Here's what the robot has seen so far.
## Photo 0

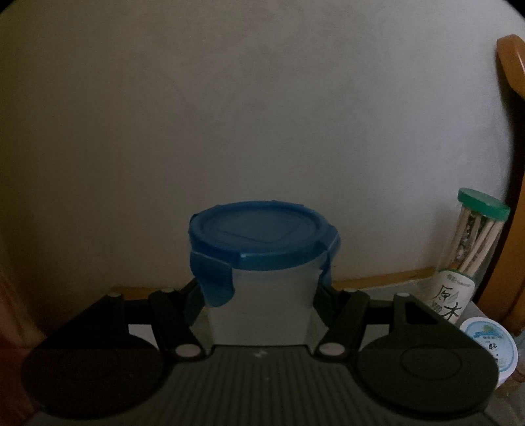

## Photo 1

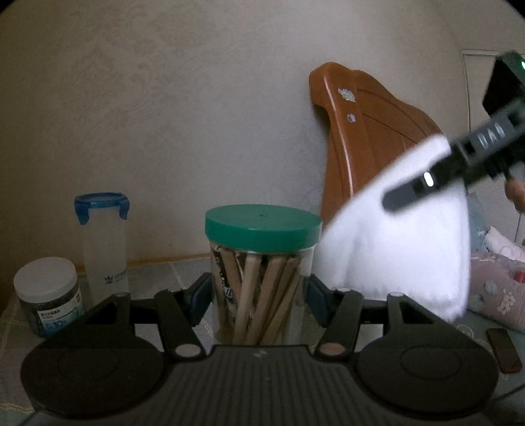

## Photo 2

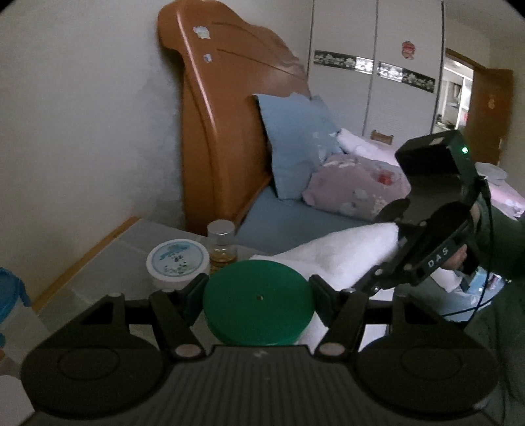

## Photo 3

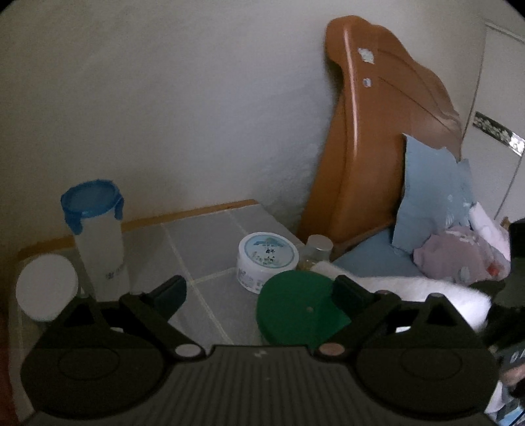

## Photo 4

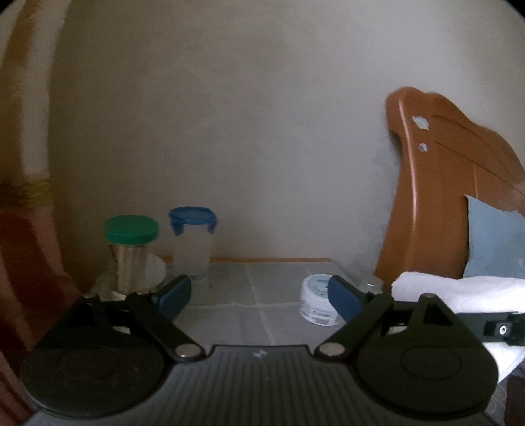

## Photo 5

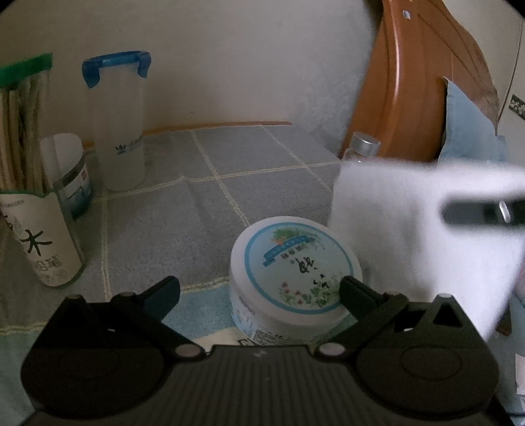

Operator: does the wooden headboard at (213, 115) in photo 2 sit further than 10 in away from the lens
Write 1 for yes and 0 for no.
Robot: 1
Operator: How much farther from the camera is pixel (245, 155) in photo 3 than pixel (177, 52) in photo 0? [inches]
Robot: 12.1
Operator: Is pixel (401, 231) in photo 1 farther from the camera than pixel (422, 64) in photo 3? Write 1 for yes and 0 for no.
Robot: 0
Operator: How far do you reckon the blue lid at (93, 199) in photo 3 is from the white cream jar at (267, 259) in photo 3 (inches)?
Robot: 10.0
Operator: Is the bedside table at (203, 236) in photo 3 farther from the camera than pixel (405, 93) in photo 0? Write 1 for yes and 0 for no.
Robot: 1
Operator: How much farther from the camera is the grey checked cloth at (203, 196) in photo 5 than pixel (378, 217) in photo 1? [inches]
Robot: 5.5
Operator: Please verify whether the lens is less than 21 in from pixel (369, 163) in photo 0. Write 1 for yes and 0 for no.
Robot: 1
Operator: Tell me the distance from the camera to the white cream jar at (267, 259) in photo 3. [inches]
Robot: 14.4
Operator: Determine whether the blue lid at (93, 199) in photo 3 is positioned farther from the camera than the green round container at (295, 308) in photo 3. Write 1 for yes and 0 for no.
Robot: 1
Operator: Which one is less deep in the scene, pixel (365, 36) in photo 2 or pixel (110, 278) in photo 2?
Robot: pixel (110, 278) in photo 2
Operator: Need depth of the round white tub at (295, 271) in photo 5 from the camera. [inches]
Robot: 6.2
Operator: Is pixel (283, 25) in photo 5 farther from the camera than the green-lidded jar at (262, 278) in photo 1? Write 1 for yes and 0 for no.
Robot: 1
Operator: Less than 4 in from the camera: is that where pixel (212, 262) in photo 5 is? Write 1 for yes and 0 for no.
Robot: 0
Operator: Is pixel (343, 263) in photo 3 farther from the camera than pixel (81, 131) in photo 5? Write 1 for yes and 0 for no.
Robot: 1
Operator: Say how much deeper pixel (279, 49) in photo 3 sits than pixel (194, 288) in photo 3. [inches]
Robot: 2.1
